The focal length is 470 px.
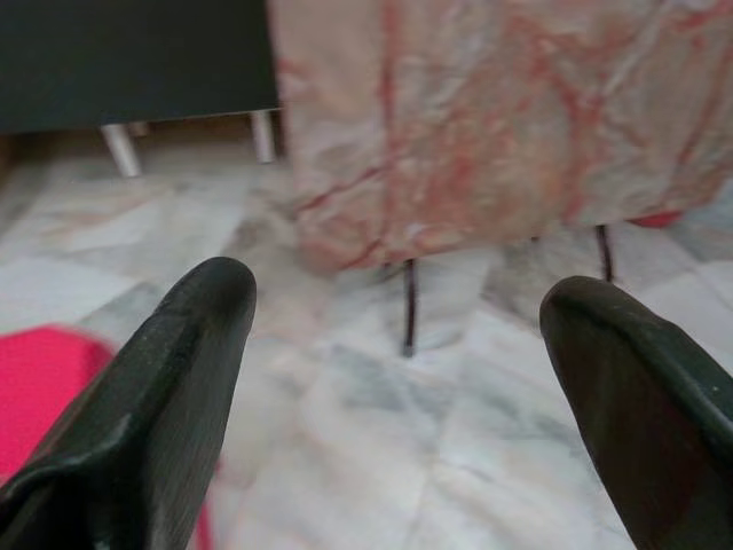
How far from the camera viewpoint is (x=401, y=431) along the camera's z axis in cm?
85.0

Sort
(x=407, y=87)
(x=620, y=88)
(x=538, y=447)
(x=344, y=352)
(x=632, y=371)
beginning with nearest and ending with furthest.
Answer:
1. (x=632, y=371)
2. (x=407, y=87)
3. (x=620, y=88)
4. (x=538, y=447)
5. (x=344, y=352)

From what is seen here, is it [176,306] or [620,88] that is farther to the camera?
[620,88]

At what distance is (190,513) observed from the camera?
0.236 feet

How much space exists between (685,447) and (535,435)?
34.41 inches

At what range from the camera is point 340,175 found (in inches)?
26.33

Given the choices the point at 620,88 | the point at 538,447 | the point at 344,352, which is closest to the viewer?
the point at 620,88

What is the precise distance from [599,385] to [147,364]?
2.87 inches

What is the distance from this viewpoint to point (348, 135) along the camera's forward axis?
62.8cm

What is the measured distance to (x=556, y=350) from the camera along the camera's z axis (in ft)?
0.32

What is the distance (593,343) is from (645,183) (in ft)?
3.07

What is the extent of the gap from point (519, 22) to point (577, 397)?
62.7 cm

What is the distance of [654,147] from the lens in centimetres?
81.0

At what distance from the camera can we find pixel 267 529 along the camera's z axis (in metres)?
0.74

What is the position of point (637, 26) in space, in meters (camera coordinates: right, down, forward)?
(0.372, -0.346, 0.638)

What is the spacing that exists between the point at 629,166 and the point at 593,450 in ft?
2.90

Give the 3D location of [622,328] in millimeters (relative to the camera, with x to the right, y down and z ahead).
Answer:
(41, 9, 75)

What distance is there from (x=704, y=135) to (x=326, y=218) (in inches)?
27.50

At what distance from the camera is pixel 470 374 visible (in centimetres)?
93.3

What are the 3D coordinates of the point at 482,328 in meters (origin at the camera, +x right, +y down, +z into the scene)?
(0.247, 0.115, 1.012)

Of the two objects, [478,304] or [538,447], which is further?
[478,304]

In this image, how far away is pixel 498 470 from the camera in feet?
2.65
